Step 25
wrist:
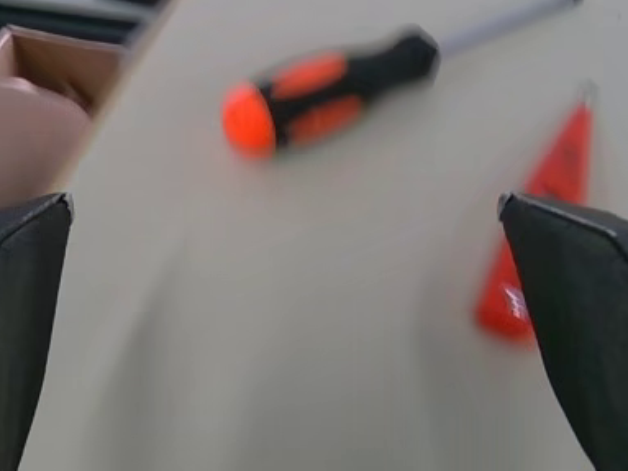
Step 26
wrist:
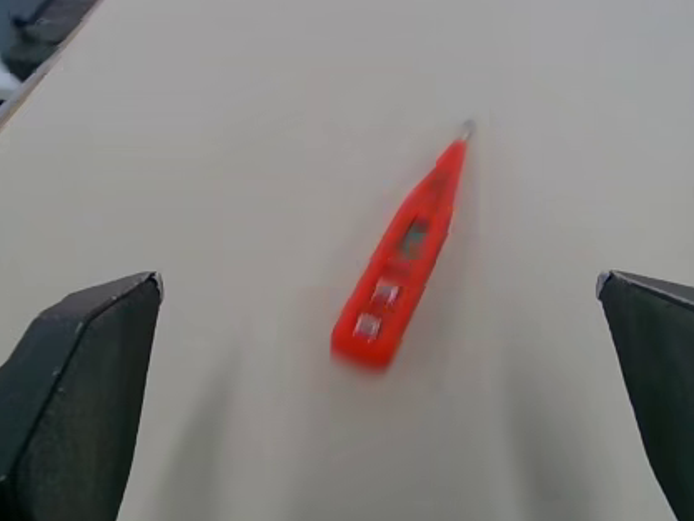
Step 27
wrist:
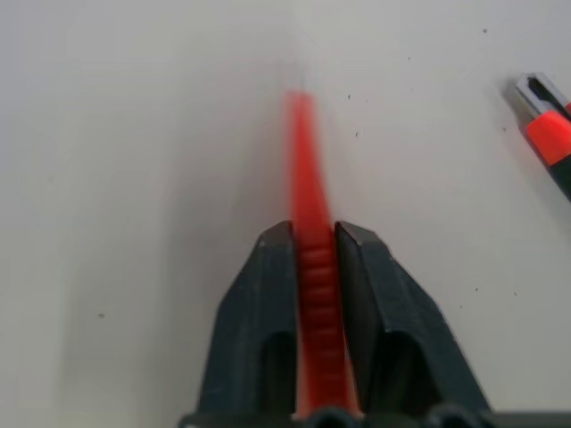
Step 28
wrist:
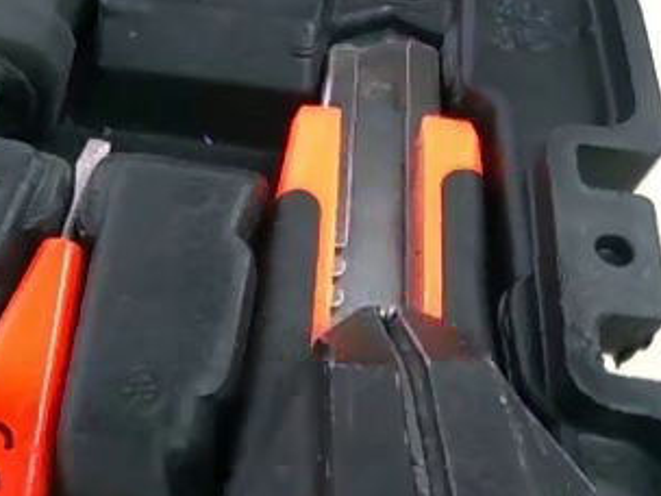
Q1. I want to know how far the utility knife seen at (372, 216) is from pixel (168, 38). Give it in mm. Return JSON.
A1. {"estimate_mm": 43}

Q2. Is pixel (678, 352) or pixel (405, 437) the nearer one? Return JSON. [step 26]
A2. {"estimate": "pixel (678, 352)"}

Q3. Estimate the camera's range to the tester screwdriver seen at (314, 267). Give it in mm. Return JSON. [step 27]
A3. {"estimate_mm": 88}

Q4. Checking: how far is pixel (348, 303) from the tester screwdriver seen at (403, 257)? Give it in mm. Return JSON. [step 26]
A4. {"estimate_mm": 23}

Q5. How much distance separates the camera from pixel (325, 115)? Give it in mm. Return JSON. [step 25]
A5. {"estimate_mm": 202}

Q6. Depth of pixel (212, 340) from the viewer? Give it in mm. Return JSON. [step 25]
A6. {"estimate_mm": 166}

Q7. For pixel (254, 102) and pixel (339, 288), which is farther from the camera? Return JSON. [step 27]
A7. {"estimate": "pixel (254, 102)"}

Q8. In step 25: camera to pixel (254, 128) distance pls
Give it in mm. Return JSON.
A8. {"estimate_mm": 196}

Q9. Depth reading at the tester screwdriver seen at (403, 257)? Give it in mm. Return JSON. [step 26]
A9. {"estimate_mm": 183}

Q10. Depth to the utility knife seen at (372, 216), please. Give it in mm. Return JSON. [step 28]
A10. {"estimate_mm": 116}

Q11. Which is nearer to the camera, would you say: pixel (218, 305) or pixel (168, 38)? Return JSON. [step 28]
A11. {"estimate": "pixel (218, 305)"}

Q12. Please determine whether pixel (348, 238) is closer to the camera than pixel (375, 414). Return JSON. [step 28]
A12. {"estimate": false}

